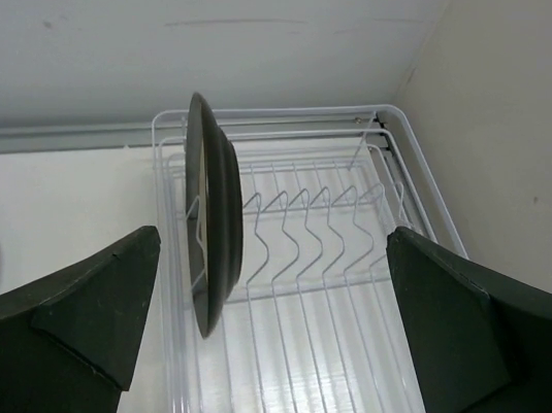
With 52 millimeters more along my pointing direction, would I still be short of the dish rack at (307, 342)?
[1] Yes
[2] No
1
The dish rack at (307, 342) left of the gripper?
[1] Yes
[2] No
2
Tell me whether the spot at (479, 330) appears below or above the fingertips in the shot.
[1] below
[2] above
1
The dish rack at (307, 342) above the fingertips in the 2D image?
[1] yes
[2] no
2
